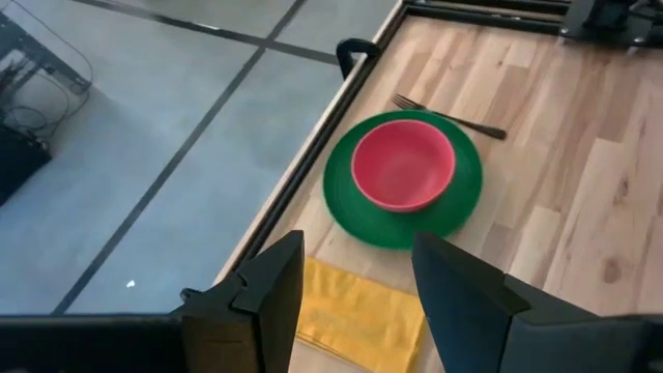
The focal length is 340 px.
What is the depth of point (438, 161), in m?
0.51
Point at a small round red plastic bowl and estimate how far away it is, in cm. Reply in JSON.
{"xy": [404, 156], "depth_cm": 54.4}
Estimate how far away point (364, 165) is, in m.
0.52
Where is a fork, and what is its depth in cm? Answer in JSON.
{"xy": [404, 103], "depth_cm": 61.6}
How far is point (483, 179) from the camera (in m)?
0.52
